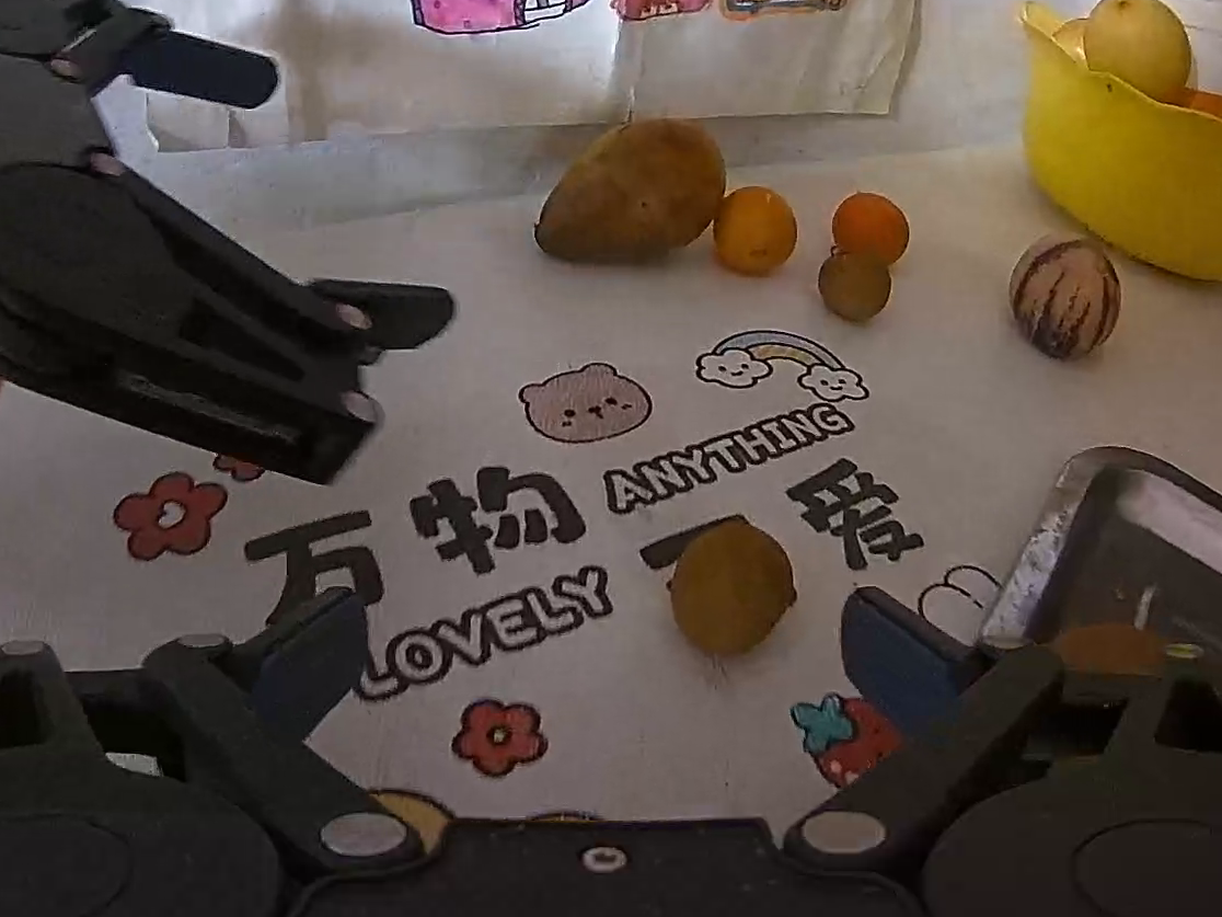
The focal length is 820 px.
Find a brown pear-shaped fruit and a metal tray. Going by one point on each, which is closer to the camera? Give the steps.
Brown pear-shaped fruit: pixel (647, 187), depth: about 28.0 cm
Metal tray: pixel (1140, 543), depth: about 21.2 cm
Comparison: 21.2 < 28.0
Answer: metal tray
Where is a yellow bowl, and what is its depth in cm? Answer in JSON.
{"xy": [1176, 187], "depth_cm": 31.4}
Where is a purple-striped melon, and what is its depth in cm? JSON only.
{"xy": [1067, 282], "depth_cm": 27.4}
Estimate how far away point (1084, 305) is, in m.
0.272
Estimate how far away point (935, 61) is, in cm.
41.0
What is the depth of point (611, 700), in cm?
16.8
